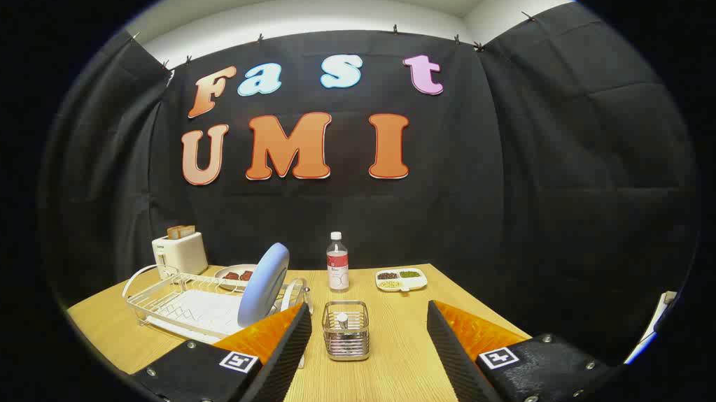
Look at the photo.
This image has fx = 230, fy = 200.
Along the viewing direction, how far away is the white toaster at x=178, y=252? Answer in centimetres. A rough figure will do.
54 centimetres.
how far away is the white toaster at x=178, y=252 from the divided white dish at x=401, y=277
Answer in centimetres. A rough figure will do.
70 centimetres.
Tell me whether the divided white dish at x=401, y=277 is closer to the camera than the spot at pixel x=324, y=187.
Yes.
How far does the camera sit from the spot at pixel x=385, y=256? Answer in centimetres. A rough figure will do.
86 centimetres.
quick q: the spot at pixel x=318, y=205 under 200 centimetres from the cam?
Yes.
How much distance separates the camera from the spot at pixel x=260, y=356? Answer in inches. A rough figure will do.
3 inches.
